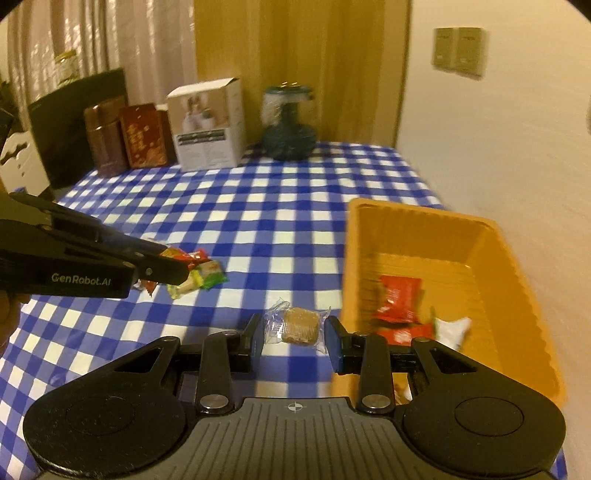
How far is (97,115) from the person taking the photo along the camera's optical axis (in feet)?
1.541

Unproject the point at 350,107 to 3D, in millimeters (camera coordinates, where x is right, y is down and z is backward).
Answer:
(140, -368, -607)

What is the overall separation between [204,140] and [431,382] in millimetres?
579

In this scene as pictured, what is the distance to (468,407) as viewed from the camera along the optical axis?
0.159ft

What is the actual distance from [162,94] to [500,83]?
158.5 centimetres

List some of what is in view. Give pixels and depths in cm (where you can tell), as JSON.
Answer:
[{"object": "clear-wrapped brown biscuit", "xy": [297, 325]}, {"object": "blue-and-white checked tablecloth", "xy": [281, 207], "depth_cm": 44.7}, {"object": "orange plastic tray", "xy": [492, 283], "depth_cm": 27.7}]

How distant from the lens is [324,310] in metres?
0.292

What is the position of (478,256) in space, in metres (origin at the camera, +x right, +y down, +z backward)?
(0.252, 0.001, -0.319)

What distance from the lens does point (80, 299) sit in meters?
0.293

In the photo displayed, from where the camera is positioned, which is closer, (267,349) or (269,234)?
(267,349)

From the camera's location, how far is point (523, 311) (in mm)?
211

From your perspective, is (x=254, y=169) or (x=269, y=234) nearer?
(x=269, y=234)

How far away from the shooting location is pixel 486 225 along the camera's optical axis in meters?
0.306

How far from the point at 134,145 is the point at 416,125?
662 millimetres

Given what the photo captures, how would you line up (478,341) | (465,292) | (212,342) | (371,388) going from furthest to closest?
(465,292) > (478,341) > (212,342) > (371,388)

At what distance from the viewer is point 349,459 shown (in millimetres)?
40

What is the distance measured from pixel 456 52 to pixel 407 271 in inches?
15.47

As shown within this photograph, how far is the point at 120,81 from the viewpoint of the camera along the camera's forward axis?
0.748 meters
